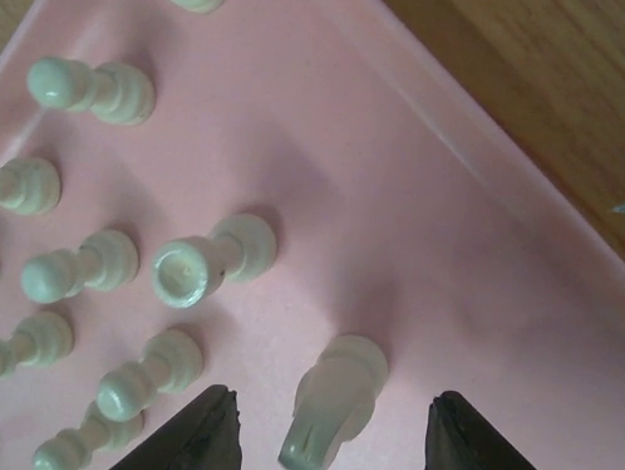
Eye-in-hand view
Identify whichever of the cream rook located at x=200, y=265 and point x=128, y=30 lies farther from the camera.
point x=128, y=30
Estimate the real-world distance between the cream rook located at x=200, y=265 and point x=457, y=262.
0.055 m
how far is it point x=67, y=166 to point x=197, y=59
0.050 m
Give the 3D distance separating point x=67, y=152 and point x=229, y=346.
0.070 m
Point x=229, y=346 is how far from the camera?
0.131 m
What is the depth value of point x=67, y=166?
0.139 m
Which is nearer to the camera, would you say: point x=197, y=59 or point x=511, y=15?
point x=511, y=15
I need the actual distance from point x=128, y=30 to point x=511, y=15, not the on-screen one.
0.092 m
